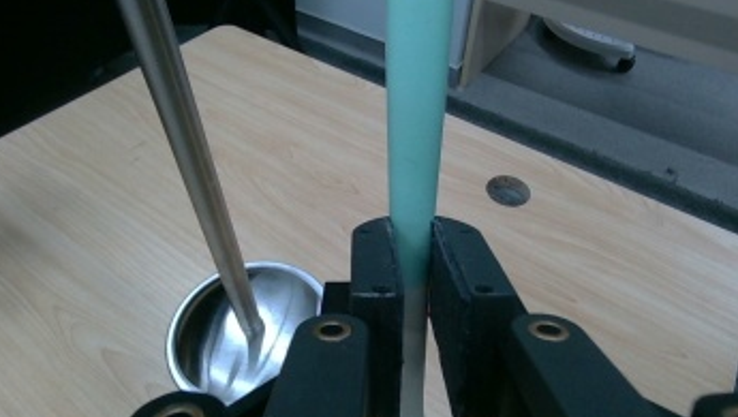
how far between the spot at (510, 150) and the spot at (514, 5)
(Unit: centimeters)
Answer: I'd say 110.3 centimeters.
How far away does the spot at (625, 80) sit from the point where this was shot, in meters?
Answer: Around 1.779 meters.
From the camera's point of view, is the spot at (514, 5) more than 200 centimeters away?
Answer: no
